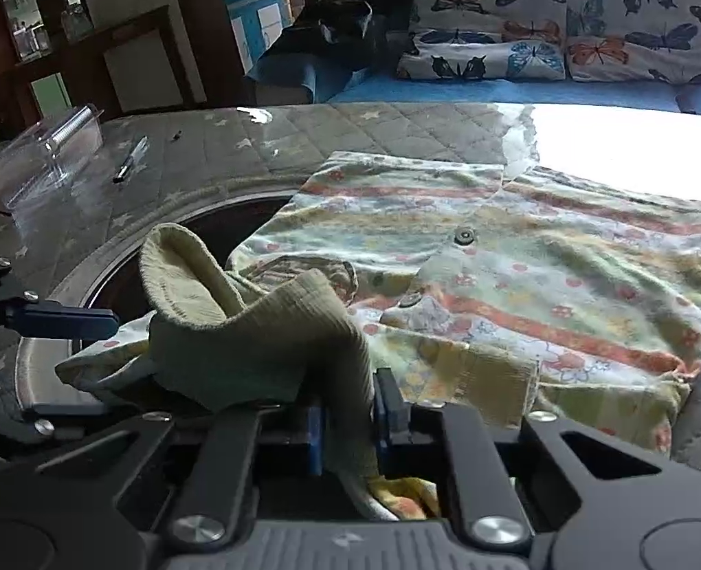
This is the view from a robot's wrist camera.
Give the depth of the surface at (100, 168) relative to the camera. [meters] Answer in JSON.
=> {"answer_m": 0.622}
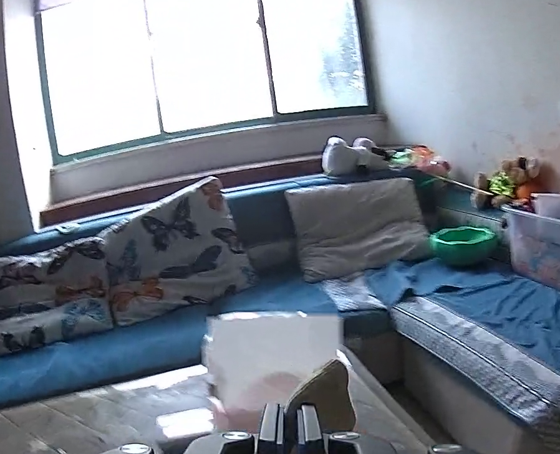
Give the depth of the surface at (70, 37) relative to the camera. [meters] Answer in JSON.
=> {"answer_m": 2.484}
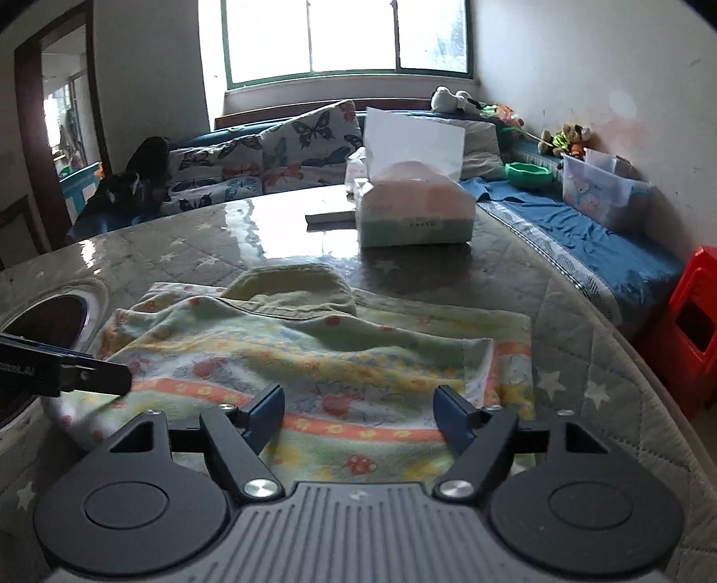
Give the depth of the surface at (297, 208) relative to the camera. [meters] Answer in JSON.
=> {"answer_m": 0.456}
